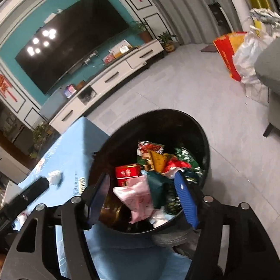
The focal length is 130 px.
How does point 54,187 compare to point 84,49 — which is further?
point 84,49

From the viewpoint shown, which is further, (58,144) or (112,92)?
(112,92)

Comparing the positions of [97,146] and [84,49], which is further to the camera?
[84,49]

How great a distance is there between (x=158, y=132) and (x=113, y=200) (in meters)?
0.173

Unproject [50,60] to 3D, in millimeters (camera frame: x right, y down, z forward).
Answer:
(-1320, -1154, 1350)

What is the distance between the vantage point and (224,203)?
40.1cm

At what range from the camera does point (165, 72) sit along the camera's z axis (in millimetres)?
1387

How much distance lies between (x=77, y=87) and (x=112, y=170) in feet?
5.725

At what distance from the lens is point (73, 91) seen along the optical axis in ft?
5.289

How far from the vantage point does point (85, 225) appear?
63 millimetres

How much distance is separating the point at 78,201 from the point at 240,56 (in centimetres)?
80.4

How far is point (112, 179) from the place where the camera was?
0.278 metres

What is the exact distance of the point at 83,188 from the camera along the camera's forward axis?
9.33 inches

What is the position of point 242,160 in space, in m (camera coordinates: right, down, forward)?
(0.448, 0.089, 0.450)

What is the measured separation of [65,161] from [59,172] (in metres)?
0.054

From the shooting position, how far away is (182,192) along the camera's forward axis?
92 millimetres

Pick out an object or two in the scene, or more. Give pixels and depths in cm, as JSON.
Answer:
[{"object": "bin", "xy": [166, 114], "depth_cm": 23.8}, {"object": "pink bag", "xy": [138, 198], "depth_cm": 17.6}, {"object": "dark green wrapper", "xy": [158, 189], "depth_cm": 13.7}, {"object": "tissue", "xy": [55, 175], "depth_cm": 29.1}]

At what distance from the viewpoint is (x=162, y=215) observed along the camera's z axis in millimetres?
219
